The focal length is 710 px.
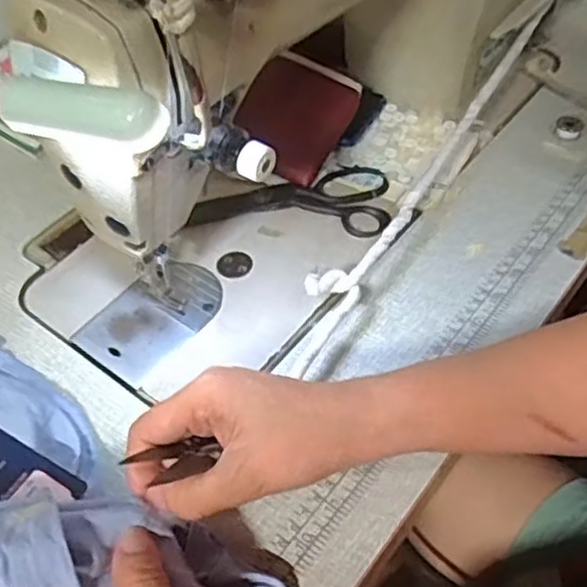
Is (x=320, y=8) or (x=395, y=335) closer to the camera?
(x=320, y=8)

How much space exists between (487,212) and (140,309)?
25.7cm

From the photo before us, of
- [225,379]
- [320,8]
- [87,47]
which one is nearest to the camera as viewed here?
[87,47]

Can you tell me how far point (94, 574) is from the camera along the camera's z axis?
29.2cm

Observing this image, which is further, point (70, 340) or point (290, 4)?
point (70, 340)

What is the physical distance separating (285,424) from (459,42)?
371mm

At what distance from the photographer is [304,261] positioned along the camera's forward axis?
49.5 cm

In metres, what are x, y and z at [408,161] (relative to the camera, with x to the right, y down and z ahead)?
(0.090, -0.104, 0.558)

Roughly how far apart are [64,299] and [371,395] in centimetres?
24.0

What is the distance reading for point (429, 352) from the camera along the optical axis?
0.44 metres

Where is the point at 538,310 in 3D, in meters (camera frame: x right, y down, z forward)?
(0.154, 0.011, 0.455)

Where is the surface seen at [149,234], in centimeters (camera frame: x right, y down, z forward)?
(-8.0, -3.3, 39.2)

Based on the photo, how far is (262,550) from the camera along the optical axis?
361 millimetres

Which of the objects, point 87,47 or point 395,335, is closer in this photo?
point 87,47

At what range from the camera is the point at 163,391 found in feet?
1.40

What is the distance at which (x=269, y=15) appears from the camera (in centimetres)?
34.9

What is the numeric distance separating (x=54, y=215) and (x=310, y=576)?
1.026 feet

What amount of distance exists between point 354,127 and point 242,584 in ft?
1.20

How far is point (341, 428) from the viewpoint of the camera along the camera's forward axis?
32.7 cm

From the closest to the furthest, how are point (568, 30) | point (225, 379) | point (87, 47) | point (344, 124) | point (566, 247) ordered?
1. point (87, 47)
2. point (225, 379)
3. point (566, 247)
4. point (344, 124)
5. point (568, 30)

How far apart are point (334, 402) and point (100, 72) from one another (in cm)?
18.2

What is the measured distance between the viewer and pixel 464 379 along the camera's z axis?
355 mm

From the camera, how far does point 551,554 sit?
0.51 m
